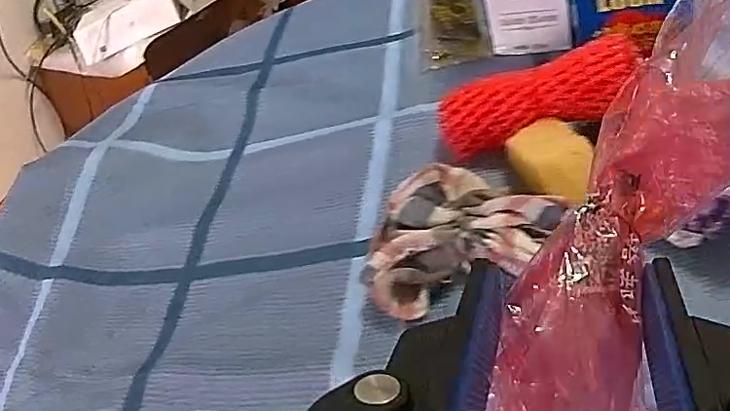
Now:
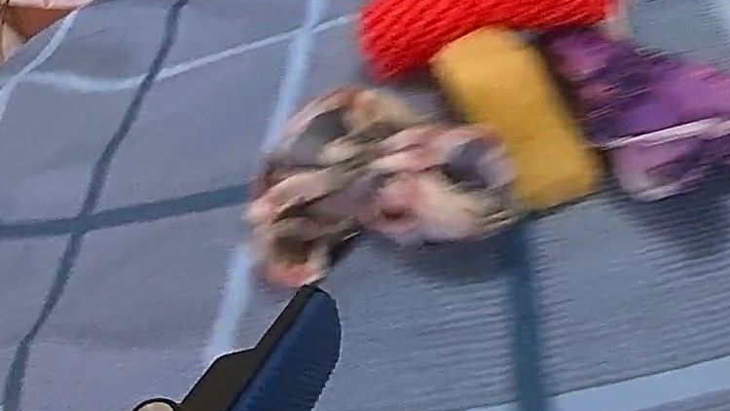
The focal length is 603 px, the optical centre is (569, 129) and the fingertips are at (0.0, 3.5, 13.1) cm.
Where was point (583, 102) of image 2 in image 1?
[629, 176]
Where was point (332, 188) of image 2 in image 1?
[437, 243]
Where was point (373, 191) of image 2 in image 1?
[473, 245]
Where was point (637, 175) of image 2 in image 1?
[671, 230]
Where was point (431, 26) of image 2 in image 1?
[503, 117]
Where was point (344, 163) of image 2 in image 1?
[447, 223]
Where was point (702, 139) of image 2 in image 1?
[721, 201]
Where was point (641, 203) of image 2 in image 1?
[676, 250]
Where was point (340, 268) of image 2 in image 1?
[438, 307]
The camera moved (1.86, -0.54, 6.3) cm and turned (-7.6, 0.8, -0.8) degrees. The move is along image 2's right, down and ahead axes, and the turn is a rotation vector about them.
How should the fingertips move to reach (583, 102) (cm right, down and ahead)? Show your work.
In image 1: (629, 176)
Lens distortion: small
With the camera's turn undone = (629, 176) rotated by (7.6, -0.8, 0.8) degrees = (620, 97)
Shift in x = 620 − 583 = 37 px
Pixels from centre = 620 − 569 = 51 px
Depth = (focal length × move right − pixels from centre × move ahead) / shift = (603 × 1.86 − 51 × 6.3) / 37 = (1121.58 − 321.3) / 37 = 800.28 / 37 = 21.6 cm
Right of the camera = (x − centre x) × depth / focal length = (583 − 569) × 21.6 / 603 = 0.5 cm
Down from the camera = (y − centre y) × depth / focal length = (102 − 129) × 21.6 / 603 = -1.0 cm
From the fingertips = (right, down, depth) − fingertips = (0.5, -1.0, 21.6) − (0.0, 3.5, 13.1) = (0.5, -4.5, 8.5) cm
If I closed now, would that point be between the fingertips? no
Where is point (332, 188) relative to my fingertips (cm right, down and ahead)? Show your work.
In image 1: (437, 243)
Lens distortion: too large to triangulate
Estimated depth ≈ 18.5 cm
Right of the camera ≈ -7.7 cm
Down from the camera ≈ 1.9 cm
From the fingertips = (right, down, depth) − fingertips = (-7.7, 1.9, 18.5) − (0.0, 3.5, 13.1) = (-7.7, -1.6, 5.4) cm
If I closed now, would that point be between the fingertips? no
